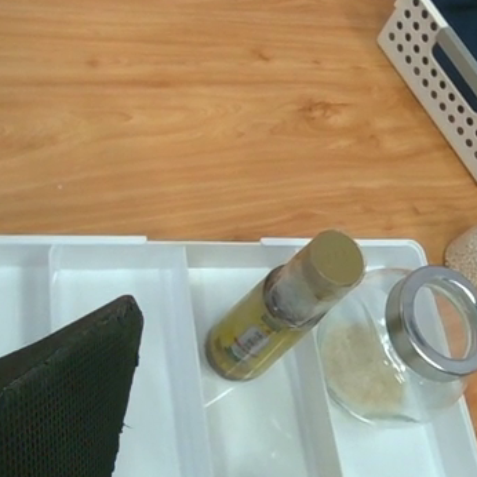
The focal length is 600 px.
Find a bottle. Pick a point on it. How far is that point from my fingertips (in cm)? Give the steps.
Where the fingertips would meet: at (312, 316), depth: about 14.9 cm
Bottle: at (281, 308), depth: about 30.0 cm
Ahead = object depth - fingertip depth = 30.0 - 14.9 = 15.1 cm
Right of the fingertips: about -1.6 cm
Down from the fingertips: about 1.5 cm
Distance = sqrt(ahead^2 + right^2 + down^2) = sqrt(15.1^2 + (-1.6)^2 + 1.5^2) = 15.3 cm
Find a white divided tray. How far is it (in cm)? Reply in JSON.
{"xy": [225, 441], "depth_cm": 37.0}
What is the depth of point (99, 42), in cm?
46.4
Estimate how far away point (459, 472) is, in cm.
41.1
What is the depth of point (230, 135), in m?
0.481
